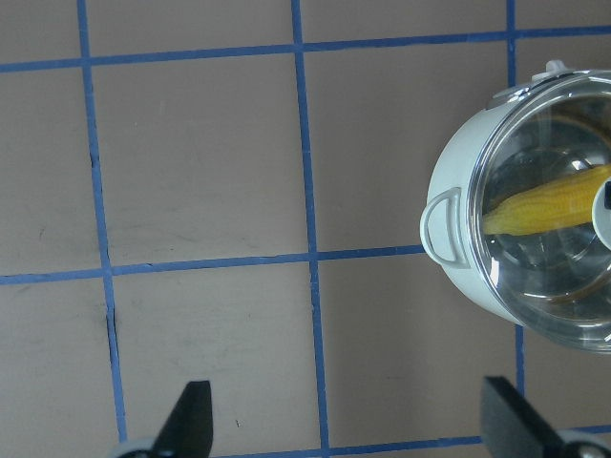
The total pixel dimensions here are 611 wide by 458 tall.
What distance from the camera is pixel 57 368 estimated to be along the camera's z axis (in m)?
0.52

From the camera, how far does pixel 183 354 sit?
0.52 m

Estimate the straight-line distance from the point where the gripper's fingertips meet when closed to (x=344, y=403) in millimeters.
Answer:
395

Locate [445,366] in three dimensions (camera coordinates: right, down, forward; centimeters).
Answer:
(16.1, 16.5, 52.4)

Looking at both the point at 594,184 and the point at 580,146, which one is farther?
the point at 580,146

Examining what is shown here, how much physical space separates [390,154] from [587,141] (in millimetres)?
199

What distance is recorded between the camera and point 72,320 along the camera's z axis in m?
0.51

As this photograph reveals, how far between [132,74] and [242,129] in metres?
0.14

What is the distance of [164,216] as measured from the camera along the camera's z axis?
50.7cm

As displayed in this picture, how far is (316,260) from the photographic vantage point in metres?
0.51

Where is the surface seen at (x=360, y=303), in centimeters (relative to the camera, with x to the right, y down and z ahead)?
(5.9, 8.9, 51.7)

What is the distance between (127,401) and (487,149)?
0.48 m

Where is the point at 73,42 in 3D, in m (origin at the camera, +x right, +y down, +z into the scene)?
(-0.263, -0.208, 0.492)

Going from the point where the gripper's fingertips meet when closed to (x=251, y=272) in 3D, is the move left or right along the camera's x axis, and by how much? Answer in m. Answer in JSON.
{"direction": "left", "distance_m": 0.079}

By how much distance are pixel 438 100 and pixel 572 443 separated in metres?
0.45

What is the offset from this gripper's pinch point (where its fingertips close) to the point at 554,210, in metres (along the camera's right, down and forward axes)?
(0.221, -0.076, 0.260)

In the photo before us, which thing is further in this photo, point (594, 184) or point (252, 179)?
point (252, 179)

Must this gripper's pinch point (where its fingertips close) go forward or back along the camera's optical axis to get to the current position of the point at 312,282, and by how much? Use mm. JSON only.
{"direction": "forward", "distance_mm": 354}

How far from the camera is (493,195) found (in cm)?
45.4

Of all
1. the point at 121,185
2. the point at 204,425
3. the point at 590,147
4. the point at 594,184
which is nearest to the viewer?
the point at 204,425

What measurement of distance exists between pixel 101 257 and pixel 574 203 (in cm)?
50.2

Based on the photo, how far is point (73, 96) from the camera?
0.50 metres

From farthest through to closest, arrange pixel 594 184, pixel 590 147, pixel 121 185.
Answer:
1. pixel 121 185
2. pixel 590 147
3. pixel 594 184

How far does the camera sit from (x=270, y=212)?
50.8 cm

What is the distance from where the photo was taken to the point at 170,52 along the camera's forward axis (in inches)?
19.47

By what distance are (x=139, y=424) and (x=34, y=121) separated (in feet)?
1.22

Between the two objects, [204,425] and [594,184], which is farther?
[594,184]
